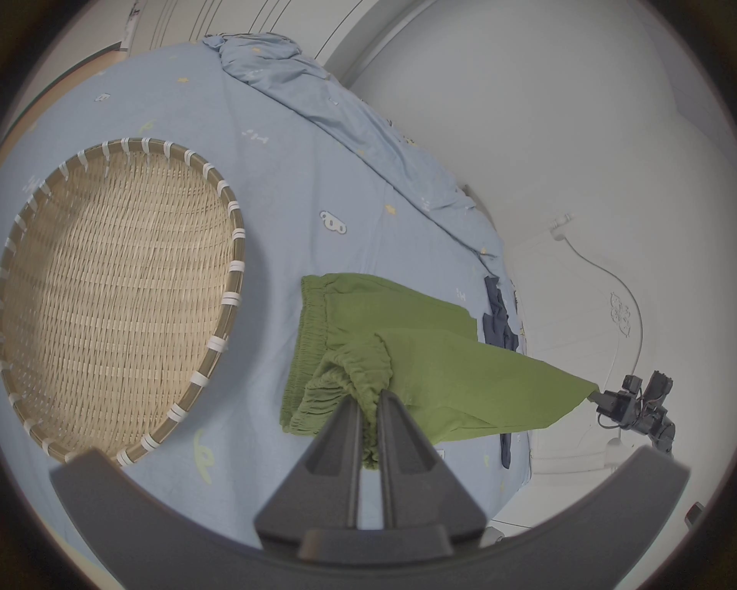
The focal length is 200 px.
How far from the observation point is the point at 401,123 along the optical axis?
3.638 ft

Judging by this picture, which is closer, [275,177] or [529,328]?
[275,177]

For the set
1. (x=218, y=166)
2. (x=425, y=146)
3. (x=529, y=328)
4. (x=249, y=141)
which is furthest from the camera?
(x=425, y=146)

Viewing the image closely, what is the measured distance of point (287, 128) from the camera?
0.32 m

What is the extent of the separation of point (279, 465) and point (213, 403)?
0.09 m

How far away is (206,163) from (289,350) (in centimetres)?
21.1

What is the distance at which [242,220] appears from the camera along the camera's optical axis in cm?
14.4

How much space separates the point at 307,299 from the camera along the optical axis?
225 millimetres

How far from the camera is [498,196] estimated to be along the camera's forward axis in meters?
1.39

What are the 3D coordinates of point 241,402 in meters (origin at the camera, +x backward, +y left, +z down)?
(-0.157, 0.123, 0.104)

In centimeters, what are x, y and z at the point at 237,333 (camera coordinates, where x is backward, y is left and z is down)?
(-17.7, 13.3, 3.9)

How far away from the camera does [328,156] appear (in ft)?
1.22

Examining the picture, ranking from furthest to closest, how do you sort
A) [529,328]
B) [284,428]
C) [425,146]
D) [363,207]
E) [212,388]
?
1. [425,146]
2. [529,328]
3. [363,207]
4. [284,428]
5. [212,388]

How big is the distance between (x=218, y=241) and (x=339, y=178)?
295 mm

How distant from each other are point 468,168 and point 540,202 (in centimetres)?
61.5

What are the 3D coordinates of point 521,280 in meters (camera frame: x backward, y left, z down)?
(-1.047, -0.948, -0.090)

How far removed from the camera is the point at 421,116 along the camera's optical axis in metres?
1.03

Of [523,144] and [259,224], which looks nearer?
[259,224]

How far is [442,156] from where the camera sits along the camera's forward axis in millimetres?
1246

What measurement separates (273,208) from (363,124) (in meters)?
0.42

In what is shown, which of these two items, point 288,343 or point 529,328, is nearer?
point 288,343

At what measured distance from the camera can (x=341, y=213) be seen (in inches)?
13.18

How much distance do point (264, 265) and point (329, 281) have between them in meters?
0.08
